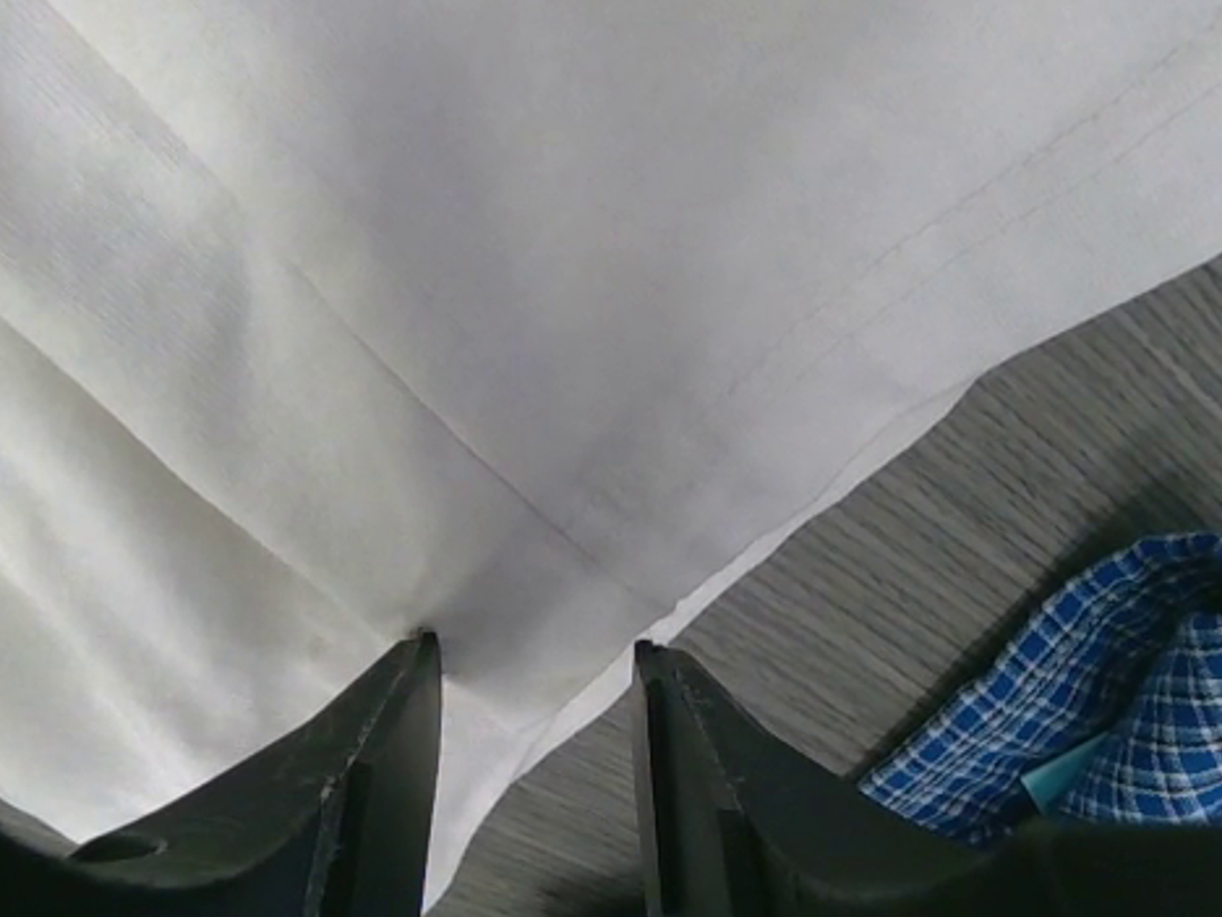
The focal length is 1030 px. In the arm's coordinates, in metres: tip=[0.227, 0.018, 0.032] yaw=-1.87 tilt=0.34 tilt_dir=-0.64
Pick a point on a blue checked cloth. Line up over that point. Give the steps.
Blue checked cloth: pixel (1173, 654)
Spot straight below the gripper: (533, 614)
Offset right in the picture: about 0.096 m
Offset up in the picture: about -0.003 m
Picture right, in the arm's axes = (cos(yaw), sin(yaw)) = (cos(-1.87), sin(-1.87)) = (-0.295, -0.956)
Picture up, in the arm's axes = (-sin(yaw), cos(yaw)) = (0.956, -0.295)
Move = offset right * picture right + offset up * picture up = 0.096 * (-0.295, -0.956) + (-0.003) * (0.956, -0.295) = (-0.031, -0.091) m
Target = tip + move = (0.227, 0.018) + (-0.031, -0.091) = (0.196, -0.073) m
Length of the move = sqrt((-0.031)^2 + (-0.091)^2) = 0.096 m
Lined up before moving (within 0.02 m)? 0.096 >= 0.02, so no
